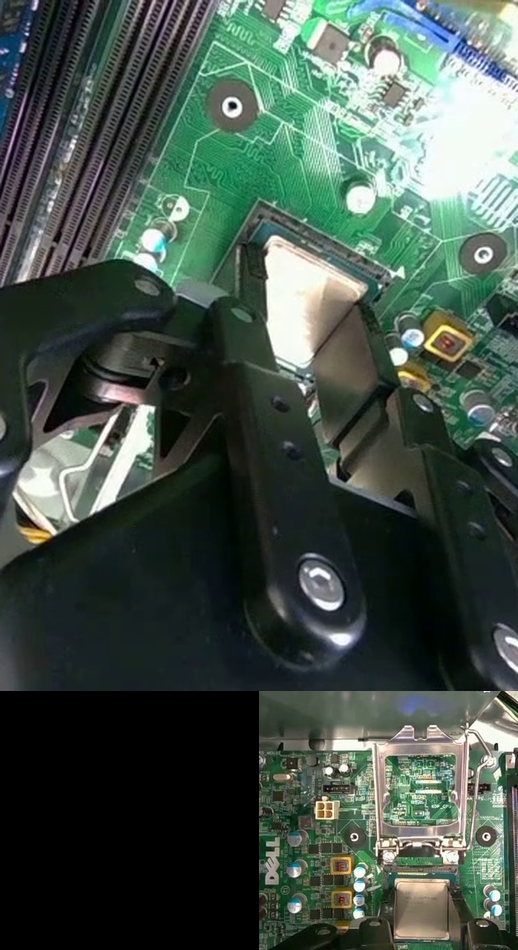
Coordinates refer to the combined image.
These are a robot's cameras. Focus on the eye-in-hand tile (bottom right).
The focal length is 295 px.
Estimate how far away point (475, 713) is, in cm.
13.1
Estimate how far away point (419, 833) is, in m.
0.16
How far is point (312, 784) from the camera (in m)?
0.17
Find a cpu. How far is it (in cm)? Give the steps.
Pixel: (421, 910)
Edge pixels: (421, 879), (421, 939)
Apparent size = 939 - 879 = 60 px
Real size ≈ 3.3 cm
Distance from the camera = focal length × real size / apparent size = 295 × 3.3 / 60 = 16.2 cm
